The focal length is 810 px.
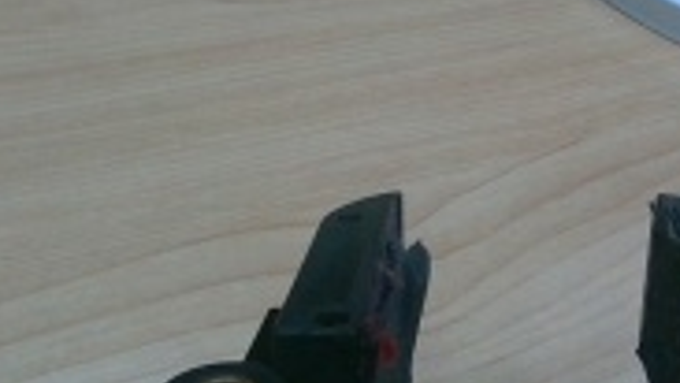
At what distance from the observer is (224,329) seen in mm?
179

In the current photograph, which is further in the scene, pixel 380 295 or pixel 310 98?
pixel 310 98

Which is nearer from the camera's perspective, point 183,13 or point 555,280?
point 555,280

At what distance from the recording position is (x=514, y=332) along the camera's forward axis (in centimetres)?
17.3

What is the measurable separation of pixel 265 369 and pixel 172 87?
0.171 m

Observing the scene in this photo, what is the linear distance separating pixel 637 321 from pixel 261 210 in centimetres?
9.3

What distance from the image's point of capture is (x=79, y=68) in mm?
243

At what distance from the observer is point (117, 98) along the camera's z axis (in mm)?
234

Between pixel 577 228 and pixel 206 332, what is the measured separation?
0.091 metres

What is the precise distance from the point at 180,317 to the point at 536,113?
0.111m

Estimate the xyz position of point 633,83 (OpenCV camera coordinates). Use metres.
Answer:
(0.087, -0.032, 0.231)

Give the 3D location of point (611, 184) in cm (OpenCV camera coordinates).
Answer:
(7.1, -0.2, 20.4)

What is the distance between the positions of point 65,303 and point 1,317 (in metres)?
0.013

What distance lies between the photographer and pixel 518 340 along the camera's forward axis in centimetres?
17.2

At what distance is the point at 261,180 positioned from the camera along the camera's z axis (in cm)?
20.9

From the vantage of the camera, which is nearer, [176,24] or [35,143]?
[35,143]

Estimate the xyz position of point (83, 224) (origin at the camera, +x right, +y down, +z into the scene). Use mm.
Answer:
(-60, 8, 201)

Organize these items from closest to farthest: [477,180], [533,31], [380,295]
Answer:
[380,295]
[477,180]
[533,31]

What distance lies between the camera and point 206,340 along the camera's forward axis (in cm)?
17.7

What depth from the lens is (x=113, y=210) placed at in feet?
0.672

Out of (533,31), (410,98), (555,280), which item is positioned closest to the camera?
(555,280)

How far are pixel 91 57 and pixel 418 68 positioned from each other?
9.4 cm

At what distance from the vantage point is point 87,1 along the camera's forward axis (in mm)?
267
